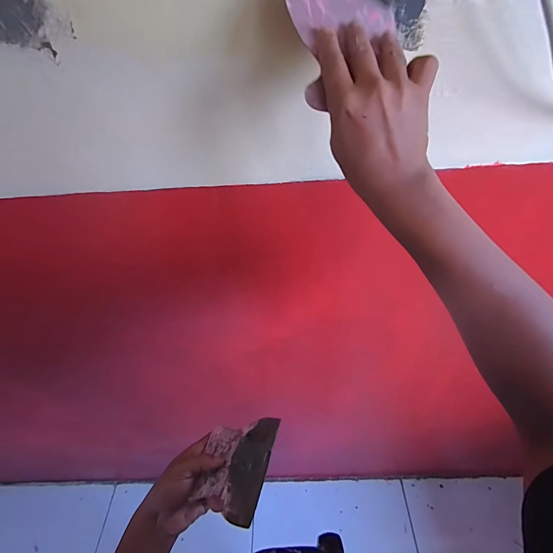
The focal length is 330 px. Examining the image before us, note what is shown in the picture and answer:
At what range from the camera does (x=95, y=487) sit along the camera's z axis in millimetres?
1420

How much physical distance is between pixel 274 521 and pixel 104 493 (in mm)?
725

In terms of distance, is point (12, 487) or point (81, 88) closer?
point (81, 88)

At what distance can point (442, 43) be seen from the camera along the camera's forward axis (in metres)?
0.352

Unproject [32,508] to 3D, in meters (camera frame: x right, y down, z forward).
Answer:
(-1.025, 0.976, 1.409)

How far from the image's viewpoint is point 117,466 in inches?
70.83

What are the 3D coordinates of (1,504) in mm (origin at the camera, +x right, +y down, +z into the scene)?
(-1180, 975, 1436)

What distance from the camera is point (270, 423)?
1.431 feet

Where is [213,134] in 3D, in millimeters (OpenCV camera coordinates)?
(-81, -183, 424)

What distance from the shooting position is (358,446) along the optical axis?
121.8cm

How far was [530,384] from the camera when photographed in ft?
0.843

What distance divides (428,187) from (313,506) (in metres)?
1.398

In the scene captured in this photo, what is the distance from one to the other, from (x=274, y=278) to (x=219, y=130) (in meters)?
0.303

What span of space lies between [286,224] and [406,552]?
1.298 meters

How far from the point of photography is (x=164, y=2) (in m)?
0.332

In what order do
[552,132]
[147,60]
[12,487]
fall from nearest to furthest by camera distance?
1. [147,60]
2. [552,132]
3. [12,487]

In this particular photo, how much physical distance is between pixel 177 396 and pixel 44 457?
5.002 ft

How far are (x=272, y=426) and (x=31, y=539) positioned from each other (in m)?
1.563

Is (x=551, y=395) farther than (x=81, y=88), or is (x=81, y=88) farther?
(x=81, y=88)

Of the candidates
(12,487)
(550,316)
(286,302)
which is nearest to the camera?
(550,316)

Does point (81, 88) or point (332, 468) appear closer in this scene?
point (81, 88)

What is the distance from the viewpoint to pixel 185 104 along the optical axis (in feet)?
1.312

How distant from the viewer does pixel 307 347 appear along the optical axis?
0.785 meters
